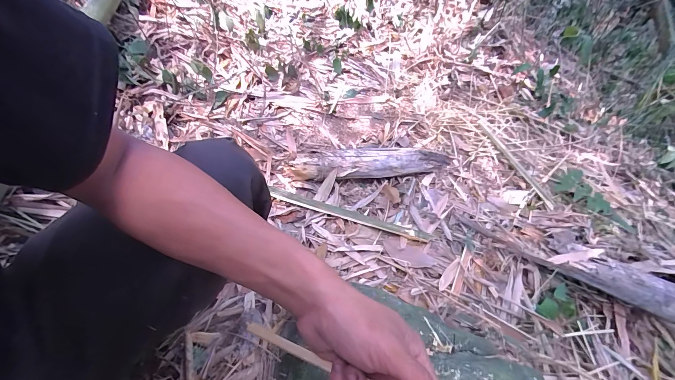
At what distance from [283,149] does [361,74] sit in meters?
0.56

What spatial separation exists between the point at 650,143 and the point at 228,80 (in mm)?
1860

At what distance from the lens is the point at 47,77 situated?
0.21 metres

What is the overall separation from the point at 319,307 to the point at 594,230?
1.06 m

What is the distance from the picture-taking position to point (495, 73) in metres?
1.40

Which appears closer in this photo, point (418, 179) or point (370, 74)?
point (418, 179)

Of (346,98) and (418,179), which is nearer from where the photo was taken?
(418,179)

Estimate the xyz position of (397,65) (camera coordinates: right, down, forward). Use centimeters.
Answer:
(27.0, -56.2, 138.3)

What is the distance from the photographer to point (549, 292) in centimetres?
84.7

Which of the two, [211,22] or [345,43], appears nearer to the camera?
[211,22]

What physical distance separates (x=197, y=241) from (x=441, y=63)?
4.515 feet

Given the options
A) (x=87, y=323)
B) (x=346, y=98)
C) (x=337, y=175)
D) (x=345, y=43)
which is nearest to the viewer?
(x=87, y=323)

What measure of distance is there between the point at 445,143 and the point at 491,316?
653 millimetres

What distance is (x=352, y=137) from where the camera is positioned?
3.657 ft

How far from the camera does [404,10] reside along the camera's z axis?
1505mm

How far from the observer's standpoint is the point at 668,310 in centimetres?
79.6

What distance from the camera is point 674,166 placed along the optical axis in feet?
4.17

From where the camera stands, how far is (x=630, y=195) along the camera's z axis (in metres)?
1.04

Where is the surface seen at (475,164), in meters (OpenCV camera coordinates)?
(0.508, -0.094, 1.126)

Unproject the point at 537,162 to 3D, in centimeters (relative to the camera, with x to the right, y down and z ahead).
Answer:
(73.6, -10.1, 112.2)

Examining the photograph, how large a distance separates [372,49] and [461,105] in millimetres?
479

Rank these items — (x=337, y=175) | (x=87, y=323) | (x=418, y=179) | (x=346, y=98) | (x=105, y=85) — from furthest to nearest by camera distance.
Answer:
(x=346, y=98) → (x=418, y=179) → (x=337, y=175) → (x=87, y=323) → (x=105, y=85)

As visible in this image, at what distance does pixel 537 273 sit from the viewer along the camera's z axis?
0.83 m
